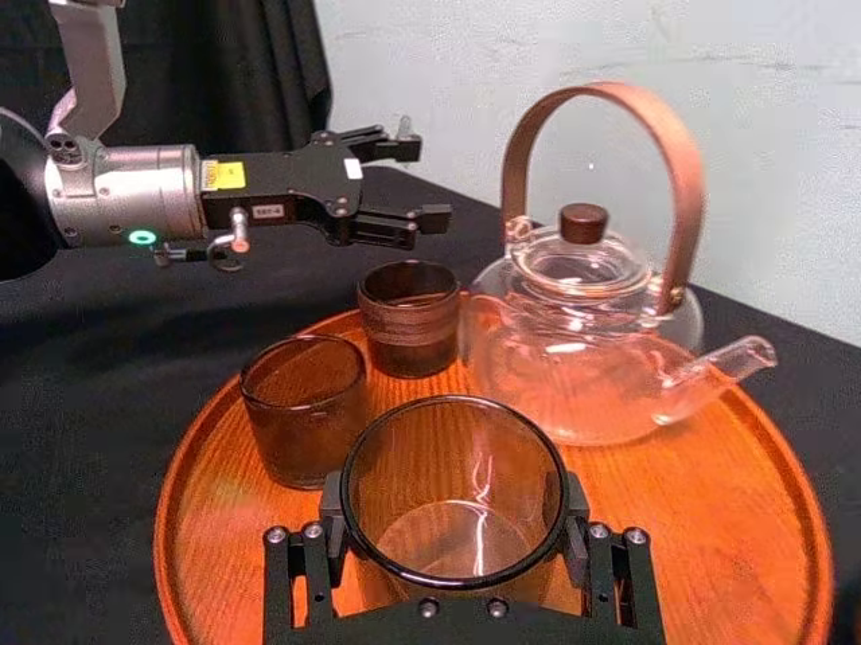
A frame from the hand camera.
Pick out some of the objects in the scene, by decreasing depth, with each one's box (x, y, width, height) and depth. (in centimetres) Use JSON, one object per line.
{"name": "glass teapot", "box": [460, 82, 316, 363], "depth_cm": 27.7}
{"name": "round wooden tray", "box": [153, 312, 680, 333], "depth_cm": 25.4}

